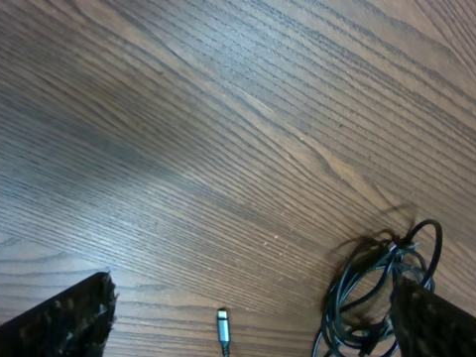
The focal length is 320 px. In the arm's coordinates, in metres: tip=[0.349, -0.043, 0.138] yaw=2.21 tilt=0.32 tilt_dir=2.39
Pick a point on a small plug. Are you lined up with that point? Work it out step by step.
Small plug: at (222, 315)
Where the gripper would land: (192, 148)
Offset right in the picture ≈ 0.016 m
Offset up in the picture ≈ -0.163 m
Picture right, in the arm's axes = (cos(yaw), sin(yaw)) = (cos(2.21), sin(2.21)) = (-0.597, 0.803)
Picture up, in the arm's axes = (-sin(yaw), cos(yaw)) = (-0.803, -0.597)
Move = offset right × picture right + offset up × picture up = 0.016 × (-0.597, 0.803) + (-0.163) × (-0.803, -0.597) = (0.121, 0.110) m
Target = tip + move = (0.349, -0.043) + (0.121, 0.110) = (0.470, 0.067) m
Length of the move = √(0.121² + 0.110²) = 0.164 m
Lined up (within 0.02 m)? 0.164 ≥ 0.02, so no
